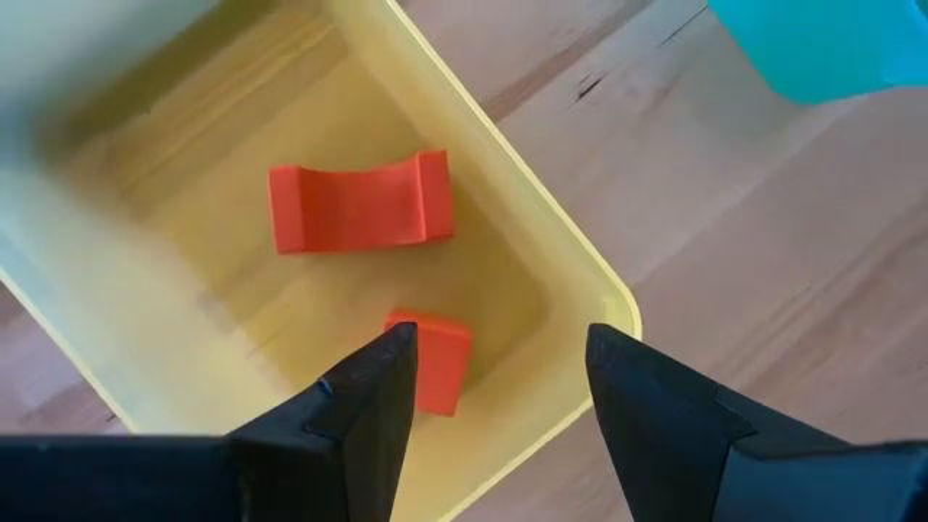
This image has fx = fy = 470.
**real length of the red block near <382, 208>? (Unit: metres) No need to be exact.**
0.06 metres.

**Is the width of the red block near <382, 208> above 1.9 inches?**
No.

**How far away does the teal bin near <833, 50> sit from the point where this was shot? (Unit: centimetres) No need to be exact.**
16 centimetres.

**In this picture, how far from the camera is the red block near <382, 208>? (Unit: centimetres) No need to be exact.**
17 centimetres.

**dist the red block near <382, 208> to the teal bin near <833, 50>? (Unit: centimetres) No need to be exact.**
16 centimetres.

